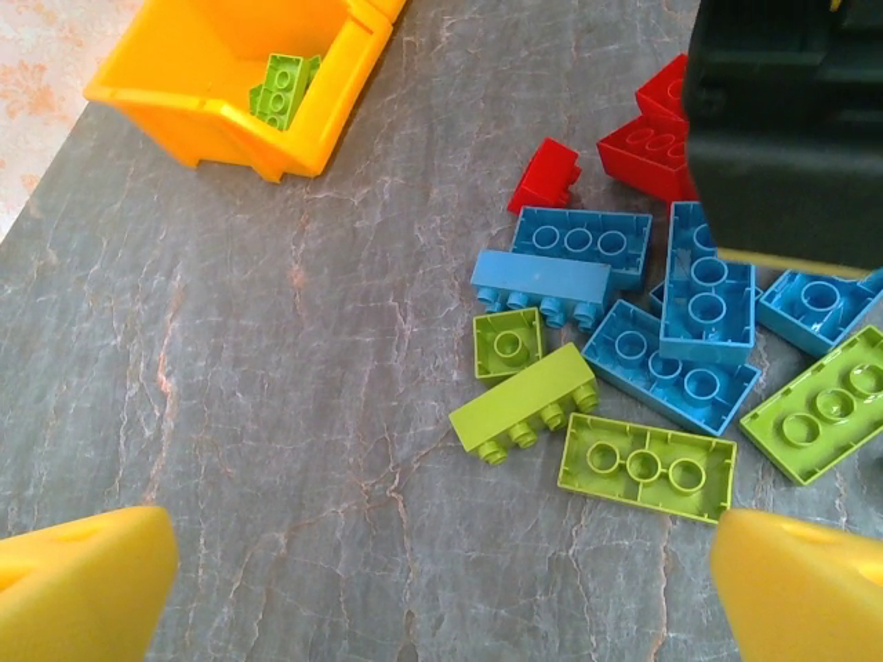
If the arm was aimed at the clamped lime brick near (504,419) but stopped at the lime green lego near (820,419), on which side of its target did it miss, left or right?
Right.
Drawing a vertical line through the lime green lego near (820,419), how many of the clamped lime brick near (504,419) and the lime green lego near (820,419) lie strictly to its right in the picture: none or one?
None.
